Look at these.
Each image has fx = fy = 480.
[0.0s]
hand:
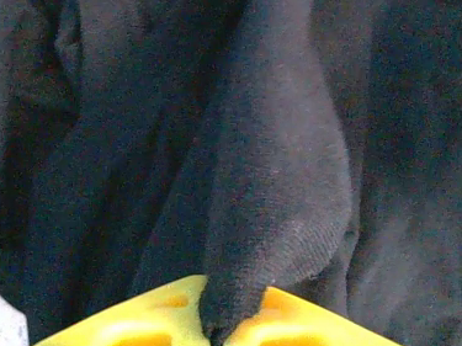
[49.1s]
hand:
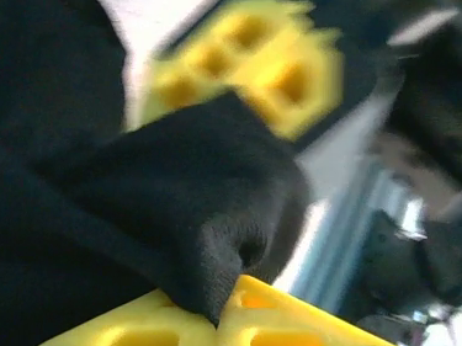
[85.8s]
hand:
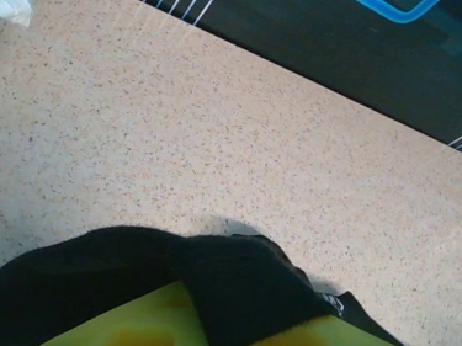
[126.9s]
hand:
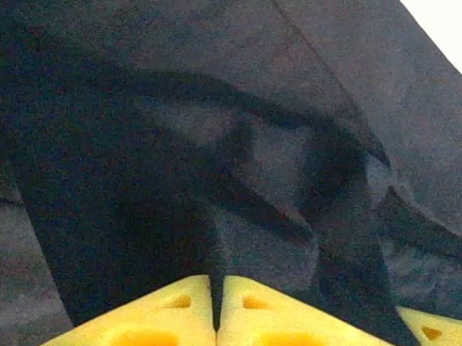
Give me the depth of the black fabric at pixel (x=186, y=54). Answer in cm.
approx. 19.0 cm
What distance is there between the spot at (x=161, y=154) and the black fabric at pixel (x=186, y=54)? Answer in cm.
approx. 4.4 cm
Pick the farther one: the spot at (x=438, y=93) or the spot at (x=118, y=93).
the spot at (x=438, y=93)
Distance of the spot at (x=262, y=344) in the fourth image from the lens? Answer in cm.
approx. 7.3 cm
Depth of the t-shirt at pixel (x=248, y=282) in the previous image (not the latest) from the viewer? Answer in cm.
approx. 7.7 cm
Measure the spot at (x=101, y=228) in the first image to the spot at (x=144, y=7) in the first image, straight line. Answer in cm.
approx. 10.9 cm
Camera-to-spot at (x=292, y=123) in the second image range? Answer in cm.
approx. 11.1 cm
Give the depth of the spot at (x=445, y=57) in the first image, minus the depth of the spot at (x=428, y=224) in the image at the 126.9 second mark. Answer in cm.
-7.1 cm
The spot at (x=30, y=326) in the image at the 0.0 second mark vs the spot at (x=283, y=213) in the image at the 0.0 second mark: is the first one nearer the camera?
no
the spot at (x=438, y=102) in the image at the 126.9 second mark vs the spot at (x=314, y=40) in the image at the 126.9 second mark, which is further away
the spot at (x=438, y=102) in the image at the 126.9 second mark
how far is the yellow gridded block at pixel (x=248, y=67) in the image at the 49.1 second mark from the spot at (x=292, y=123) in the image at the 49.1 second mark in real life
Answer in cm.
approx. 1.8 cm
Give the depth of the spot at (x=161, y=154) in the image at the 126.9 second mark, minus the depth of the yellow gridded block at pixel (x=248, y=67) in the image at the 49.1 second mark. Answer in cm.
6.1 cm
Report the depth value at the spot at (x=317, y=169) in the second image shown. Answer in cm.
approx. 11.6 cm
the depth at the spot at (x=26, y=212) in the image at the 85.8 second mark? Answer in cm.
approx. 39.7 cm
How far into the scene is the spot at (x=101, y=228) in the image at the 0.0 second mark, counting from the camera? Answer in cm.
approx. 20.4 cm
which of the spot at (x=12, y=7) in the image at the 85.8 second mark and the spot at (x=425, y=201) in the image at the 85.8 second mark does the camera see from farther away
the spot at (x=425, y=201) in the image at the 85.8 second mark
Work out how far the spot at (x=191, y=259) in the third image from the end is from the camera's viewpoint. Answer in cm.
approx. 8.0 cm
